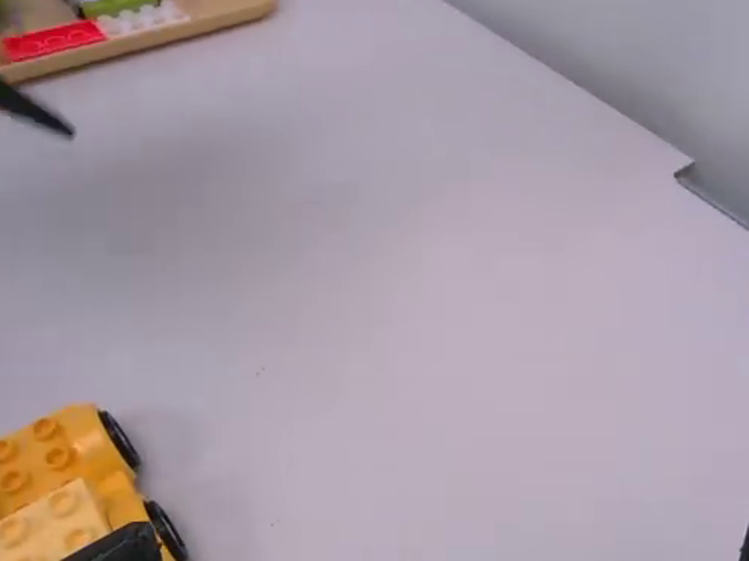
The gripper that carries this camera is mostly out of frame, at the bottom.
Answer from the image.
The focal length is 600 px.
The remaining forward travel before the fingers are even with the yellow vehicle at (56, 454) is 0.11 meters.
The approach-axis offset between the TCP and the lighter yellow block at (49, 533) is 0.08 meters.
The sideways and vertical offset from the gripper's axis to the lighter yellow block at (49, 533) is 0.13 meters left and 0.07 meters down.
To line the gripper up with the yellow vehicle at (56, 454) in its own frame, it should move 0.15 meters left and 0.07 meters down.
